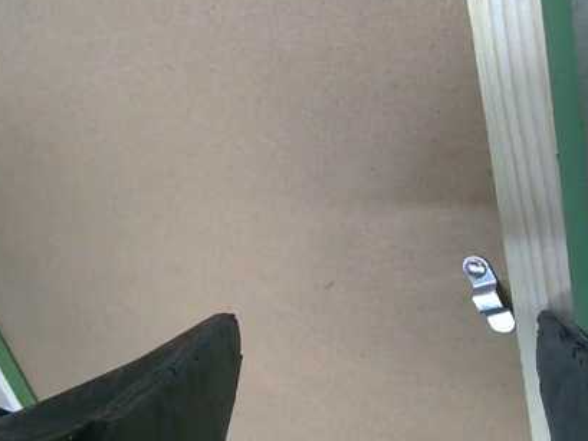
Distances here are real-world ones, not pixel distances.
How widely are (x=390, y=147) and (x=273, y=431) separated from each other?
0.151m

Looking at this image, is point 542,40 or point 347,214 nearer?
point 542,40

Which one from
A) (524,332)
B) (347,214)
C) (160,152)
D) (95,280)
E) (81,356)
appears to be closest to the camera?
(524,332)

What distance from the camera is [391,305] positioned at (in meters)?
0.195

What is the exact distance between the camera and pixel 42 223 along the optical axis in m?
0.299

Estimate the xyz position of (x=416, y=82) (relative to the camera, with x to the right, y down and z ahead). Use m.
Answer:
(0.031, -0.035, 0.155)

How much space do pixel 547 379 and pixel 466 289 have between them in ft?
0.156

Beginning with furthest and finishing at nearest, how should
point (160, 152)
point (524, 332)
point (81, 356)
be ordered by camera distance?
point (81, 356) → point (160, 152) → point (524, 332)

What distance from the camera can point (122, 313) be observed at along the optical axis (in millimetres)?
296

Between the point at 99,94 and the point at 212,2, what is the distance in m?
0.070

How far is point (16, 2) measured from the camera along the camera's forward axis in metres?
0.239

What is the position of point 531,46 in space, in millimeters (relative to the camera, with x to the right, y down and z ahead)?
(49, -37, 124)

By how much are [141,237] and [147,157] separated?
3.9cm

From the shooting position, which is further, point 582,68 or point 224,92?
point 224,92

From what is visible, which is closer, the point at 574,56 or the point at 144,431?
the point at 144,431

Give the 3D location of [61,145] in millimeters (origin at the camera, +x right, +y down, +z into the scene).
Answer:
(-92, -30, 263)

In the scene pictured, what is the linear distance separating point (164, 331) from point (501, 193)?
18.4cm

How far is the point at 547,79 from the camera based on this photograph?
0.411 ft

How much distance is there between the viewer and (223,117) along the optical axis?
0.203 meters

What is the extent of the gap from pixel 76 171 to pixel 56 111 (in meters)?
0.025

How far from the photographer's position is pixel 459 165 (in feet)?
0.519

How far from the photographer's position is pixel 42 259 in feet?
1.029

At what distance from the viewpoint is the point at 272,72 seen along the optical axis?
0.601 feet
